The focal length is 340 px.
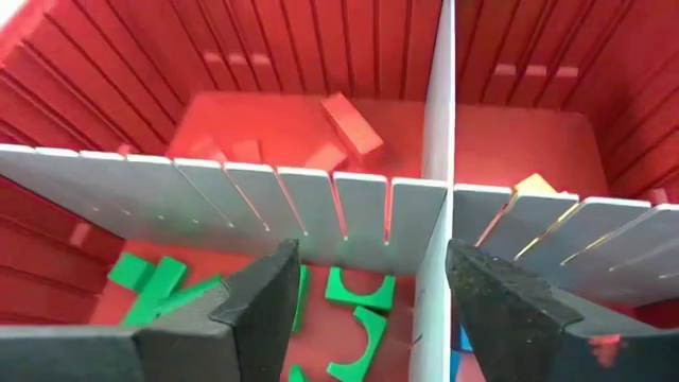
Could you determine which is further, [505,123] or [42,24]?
[505,123]

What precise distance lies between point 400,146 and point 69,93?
1.094 ft

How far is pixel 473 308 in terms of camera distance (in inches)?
3.42

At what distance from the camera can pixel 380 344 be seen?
12.30 inches

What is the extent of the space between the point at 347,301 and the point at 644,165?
0.301 metres

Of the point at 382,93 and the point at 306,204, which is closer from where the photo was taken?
the point at 306,204

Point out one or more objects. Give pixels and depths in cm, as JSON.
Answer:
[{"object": "grey divider", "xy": [317, 212], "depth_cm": 23.2}]

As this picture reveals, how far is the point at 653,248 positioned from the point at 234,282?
0.799 feet

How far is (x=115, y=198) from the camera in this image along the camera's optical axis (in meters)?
0.270

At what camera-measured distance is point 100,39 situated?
32.4cm

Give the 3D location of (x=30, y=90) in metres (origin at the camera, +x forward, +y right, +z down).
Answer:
(0.273, -0.251, -0.083)

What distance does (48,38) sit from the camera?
0.279 m

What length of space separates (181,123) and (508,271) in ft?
1.554

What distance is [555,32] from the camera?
334mm

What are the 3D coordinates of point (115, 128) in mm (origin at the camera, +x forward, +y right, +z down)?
(360, -240, -69)

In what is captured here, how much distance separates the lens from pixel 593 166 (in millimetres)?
375

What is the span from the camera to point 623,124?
0.342 metres

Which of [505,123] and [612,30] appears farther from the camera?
[505,123]
